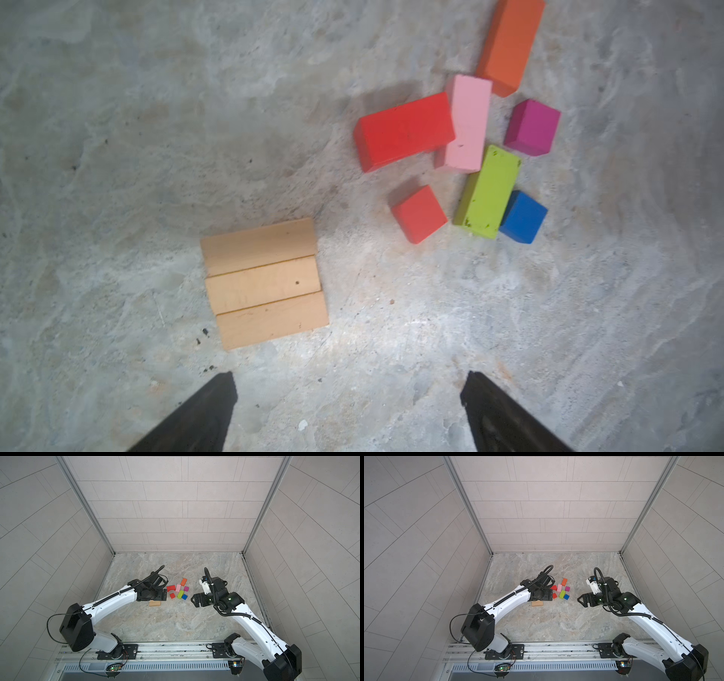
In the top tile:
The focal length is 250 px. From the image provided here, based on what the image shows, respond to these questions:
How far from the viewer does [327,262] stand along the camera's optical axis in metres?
0.193

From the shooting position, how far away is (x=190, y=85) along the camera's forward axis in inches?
6.56

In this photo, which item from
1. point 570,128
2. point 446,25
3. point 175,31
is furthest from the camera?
point 570,128

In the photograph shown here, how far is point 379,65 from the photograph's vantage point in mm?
182

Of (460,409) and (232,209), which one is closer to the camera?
(232,209)

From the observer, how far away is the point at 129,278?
0.570 feet

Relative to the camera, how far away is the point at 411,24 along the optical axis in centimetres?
18.3

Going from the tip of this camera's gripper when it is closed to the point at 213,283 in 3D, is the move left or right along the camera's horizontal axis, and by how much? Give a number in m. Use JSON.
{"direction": "left", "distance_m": 0.092}

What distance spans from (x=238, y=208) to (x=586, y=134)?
0.283 m

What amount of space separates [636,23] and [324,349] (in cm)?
35.1

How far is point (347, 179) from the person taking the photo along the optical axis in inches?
7.39

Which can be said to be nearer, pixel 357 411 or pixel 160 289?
pixel 160 289

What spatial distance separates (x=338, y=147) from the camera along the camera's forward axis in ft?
0.605

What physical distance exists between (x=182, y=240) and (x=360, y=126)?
0.141 metres

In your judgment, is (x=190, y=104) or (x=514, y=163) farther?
(x=514, y=163)

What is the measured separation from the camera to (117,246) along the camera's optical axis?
0.560 feet

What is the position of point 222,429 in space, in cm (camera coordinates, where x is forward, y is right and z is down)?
(8.4, -4.3, 5.9)

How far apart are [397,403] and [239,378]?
128 mm

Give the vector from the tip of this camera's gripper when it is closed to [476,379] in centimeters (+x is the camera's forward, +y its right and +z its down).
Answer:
(-0.3, 4.6, -0.3)

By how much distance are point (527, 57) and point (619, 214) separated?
15.6cm

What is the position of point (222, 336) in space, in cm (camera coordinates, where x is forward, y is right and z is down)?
(17.4, -8.8, 6.3)

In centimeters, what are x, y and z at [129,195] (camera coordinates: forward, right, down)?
(16.8, -14.7, -2.7)

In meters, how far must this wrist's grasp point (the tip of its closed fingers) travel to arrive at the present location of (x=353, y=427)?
0.150

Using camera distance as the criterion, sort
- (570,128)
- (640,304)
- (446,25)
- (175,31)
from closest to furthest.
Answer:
(175,31) → (446,25) → (570,128) → (640,304)

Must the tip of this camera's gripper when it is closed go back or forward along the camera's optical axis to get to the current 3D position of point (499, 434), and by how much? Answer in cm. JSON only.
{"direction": "back", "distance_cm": 1.9}

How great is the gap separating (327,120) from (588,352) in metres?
0.302

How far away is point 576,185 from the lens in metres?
0.215
